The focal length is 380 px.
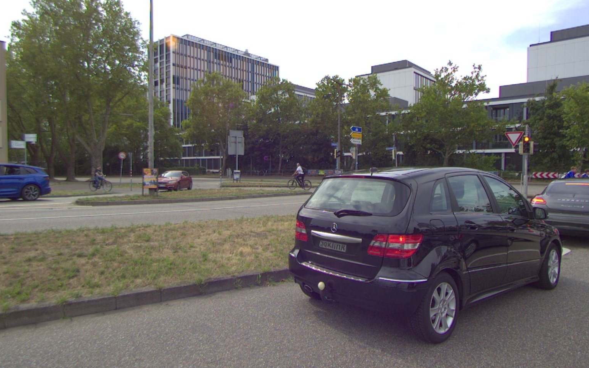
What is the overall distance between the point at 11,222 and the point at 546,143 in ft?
146

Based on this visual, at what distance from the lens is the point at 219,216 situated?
9.99 metres

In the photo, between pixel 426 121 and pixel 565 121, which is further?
pixel 426 121

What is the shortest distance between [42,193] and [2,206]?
5.13 metres

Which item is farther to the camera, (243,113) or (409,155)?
(243,113)

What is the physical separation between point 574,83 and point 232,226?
39.3 m

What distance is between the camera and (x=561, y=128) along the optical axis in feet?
121

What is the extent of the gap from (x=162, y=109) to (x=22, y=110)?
86.7 ft

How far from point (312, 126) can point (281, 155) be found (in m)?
9.29

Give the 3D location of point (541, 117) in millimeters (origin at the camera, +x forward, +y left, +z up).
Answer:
(38825, -24941, 6448)

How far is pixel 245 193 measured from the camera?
19.1 m

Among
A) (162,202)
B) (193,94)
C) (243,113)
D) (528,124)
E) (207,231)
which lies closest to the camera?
(207,231)

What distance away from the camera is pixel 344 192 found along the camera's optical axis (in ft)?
15.9

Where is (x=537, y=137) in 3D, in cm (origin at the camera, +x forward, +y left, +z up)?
(3901, -2459, 451)

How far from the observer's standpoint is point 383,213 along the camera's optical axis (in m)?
3.47

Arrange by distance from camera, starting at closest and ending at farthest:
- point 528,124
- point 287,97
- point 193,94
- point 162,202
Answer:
point 162,202 < point 528,124 < point 287,97 < point 193,94

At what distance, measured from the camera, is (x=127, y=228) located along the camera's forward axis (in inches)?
268

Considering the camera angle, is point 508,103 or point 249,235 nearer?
point 249,235

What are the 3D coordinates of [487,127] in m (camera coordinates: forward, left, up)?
(39.38, -19.80, 5.58)

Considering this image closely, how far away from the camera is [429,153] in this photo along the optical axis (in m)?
47.1

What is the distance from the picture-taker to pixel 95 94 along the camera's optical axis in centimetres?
4684

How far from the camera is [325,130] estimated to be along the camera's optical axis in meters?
48.7

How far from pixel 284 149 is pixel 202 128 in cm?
1729
